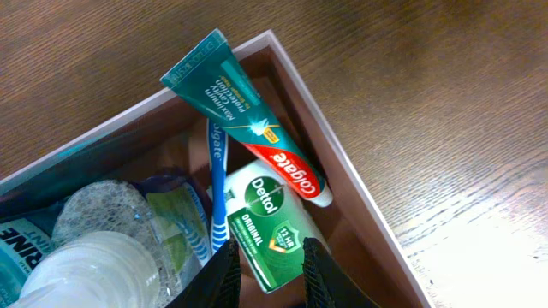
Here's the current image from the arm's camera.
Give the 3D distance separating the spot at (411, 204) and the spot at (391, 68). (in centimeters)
11.4 centimeters

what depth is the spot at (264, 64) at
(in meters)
0.169 meters

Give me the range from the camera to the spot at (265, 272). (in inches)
7.7 inches

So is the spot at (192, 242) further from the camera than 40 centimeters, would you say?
no

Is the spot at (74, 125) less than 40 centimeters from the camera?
yes

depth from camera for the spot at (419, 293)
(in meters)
0.134 meters

